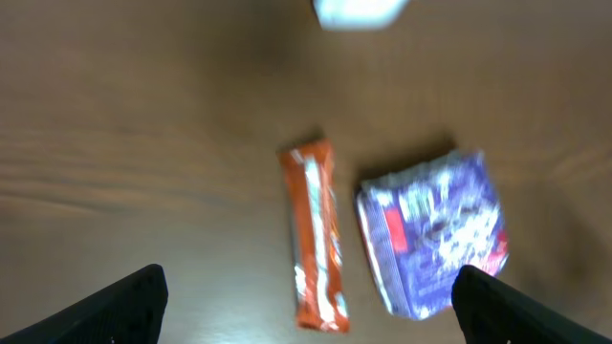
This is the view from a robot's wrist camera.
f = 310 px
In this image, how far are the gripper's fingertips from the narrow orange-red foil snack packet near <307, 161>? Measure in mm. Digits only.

198

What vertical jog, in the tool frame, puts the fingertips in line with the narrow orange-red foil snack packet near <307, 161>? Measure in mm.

down: 46

